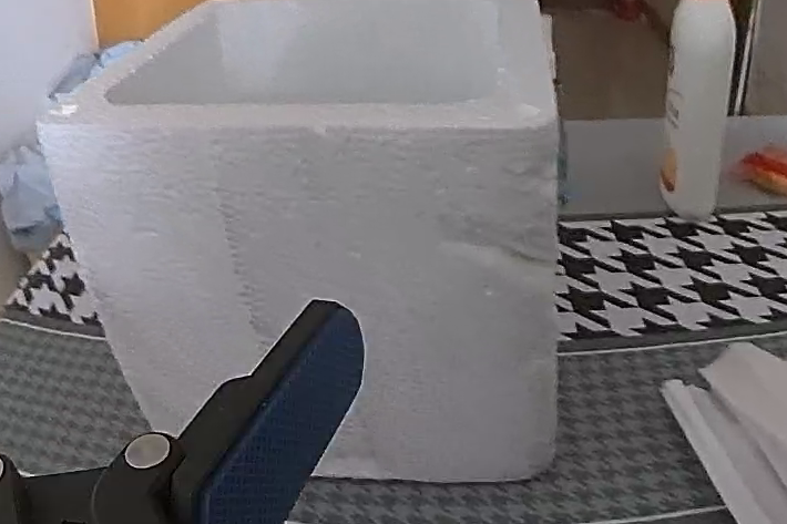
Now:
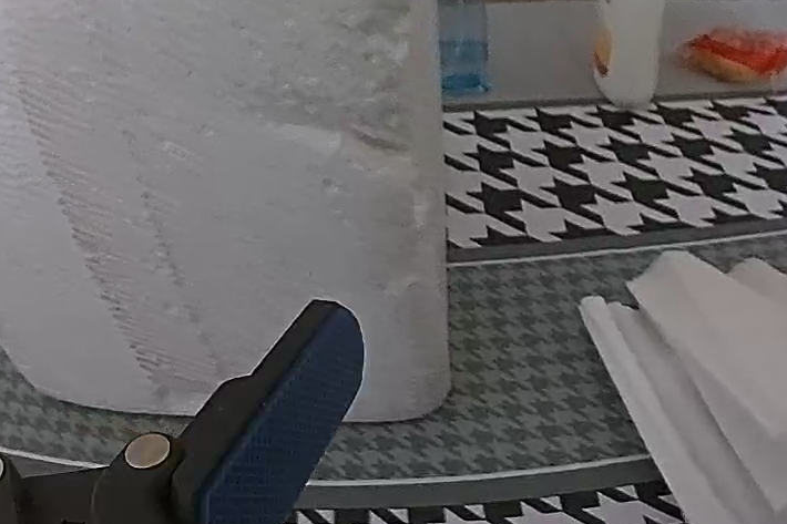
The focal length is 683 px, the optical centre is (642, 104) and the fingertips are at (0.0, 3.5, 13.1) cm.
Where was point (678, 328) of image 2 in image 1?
[744, 401]
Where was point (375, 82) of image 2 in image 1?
[530, 213]
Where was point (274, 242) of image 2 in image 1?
[435, 333]
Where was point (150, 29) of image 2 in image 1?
[351, 167]
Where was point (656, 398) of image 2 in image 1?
[728, 459]
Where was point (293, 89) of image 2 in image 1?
[466, 217]
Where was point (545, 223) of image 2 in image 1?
[626, 320]
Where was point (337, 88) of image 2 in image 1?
[502, 216]
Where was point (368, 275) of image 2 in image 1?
[508, 359]
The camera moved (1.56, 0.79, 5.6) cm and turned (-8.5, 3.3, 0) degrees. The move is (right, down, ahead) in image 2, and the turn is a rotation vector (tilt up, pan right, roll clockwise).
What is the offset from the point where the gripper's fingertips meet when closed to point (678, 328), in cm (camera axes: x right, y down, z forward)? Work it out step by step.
In image 1: (744, 401)
Lens distortion: too large to triangulate
Depth: about 22.1 cm
Right of the camera: about 1.2 cm
Down from the camera: about 7.5 cm
From the fingertips = (right, down, depth) - fingertips = (1.2, 7.5, 22.1) - (0.0, 3.5, 13.1) = (1.2, 4.0, 9.0) cm
Between the fingers? no
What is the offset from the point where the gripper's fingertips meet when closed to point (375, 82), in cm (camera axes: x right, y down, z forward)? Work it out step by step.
In image 1: (530, 213)
Lens distortion: too large to triangulate
Depth: about 14.6 cm
Right of the camera: about -6.0 cm
Down from the camera: about -0.5 cm
From the fingertips = (right, down, depth) - fingertips = (-6.0, -0.5, 14.6) - (0.0, 3.5, 13.1) = (-6.0, -4.0, 1.5) cm
Between the fingers? no
